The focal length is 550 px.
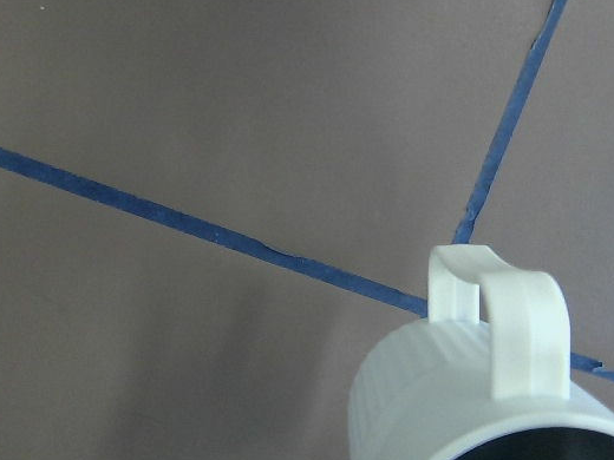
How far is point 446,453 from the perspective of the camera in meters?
0.13

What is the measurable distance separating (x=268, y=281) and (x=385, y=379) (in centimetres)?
14.6

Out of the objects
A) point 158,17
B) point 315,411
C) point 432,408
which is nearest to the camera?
point 432,408

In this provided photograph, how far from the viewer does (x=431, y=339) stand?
185 millimetres

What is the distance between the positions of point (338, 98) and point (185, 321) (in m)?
0.15

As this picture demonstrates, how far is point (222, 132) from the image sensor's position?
296 millimetres

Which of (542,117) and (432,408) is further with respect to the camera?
(542,117)

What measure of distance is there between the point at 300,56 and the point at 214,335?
0.16 meters

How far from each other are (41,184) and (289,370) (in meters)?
0.17

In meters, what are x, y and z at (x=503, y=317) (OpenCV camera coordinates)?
(0.050, 0.022, 0.139)

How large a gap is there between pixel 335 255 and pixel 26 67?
0.19 metres

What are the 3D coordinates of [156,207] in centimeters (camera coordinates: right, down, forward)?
(-8.1, -1.2, 29.9)

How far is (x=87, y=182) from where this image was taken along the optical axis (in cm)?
29.3

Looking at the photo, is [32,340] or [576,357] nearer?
[32,340]

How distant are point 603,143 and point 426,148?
11.0cm

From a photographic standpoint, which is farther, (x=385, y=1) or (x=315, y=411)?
(x=315, y=411)

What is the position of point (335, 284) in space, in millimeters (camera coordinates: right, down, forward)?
(17, 32, 318)

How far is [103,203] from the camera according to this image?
296mm

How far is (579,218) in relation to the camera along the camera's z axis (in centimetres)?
32.9

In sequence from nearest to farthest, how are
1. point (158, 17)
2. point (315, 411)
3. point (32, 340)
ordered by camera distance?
point (158, 17)
point (32, 340)
point (315, 411)

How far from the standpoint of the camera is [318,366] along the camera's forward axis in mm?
326

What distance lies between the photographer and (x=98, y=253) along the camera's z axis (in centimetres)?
30.0

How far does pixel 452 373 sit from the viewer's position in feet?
0.52
